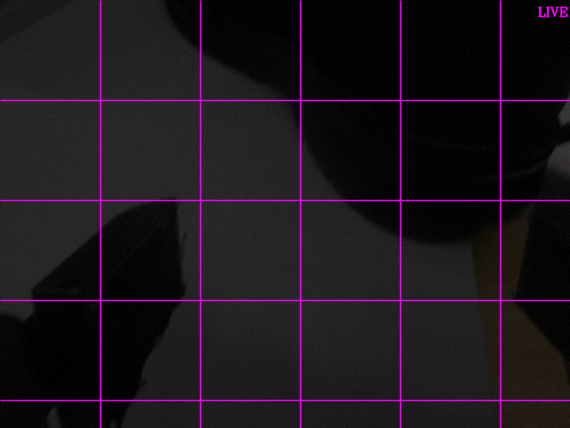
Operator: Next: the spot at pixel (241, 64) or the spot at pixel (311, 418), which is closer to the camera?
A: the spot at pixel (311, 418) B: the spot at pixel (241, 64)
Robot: A: the spot at pixel (311, 418)
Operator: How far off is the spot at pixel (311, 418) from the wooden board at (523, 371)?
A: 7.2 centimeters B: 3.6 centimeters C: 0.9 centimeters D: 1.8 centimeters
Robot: A: 7.2 centimeters
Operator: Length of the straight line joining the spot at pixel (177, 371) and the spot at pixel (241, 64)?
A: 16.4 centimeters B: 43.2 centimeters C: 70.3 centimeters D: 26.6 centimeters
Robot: A: 16.4 centimeters
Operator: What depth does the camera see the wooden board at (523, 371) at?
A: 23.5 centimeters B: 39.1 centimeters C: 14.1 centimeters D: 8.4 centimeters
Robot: C: 14.1 centimeters
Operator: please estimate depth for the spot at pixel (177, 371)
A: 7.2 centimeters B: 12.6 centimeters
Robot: B: 12.6 centimeters
